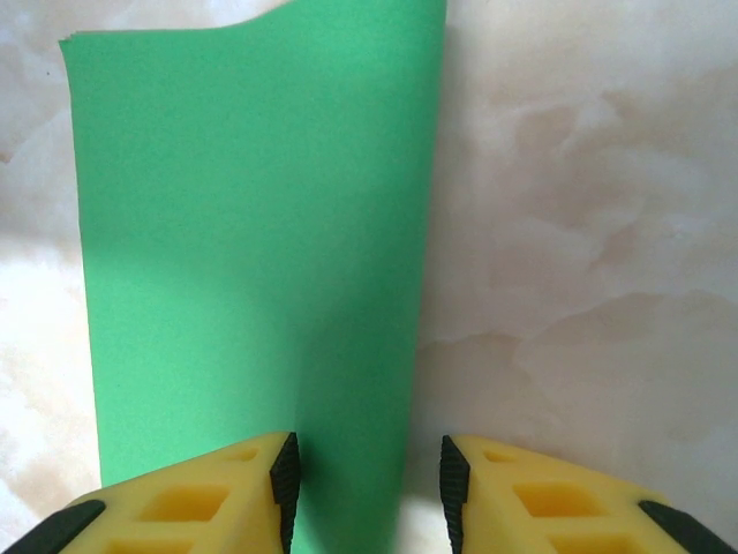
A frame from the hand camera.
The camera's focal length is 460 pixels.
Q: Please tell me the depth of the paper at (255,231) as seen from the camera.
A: 9.6 centimetres.
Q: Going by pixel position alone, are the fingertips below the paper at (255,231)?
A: Yes.
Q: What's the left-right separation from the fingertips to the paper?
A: 2.5 centimetres left.
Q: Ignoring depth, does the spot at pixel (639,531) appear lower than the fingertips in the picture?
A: Yes.
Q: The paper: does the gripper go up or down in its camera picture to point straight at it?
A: Up.
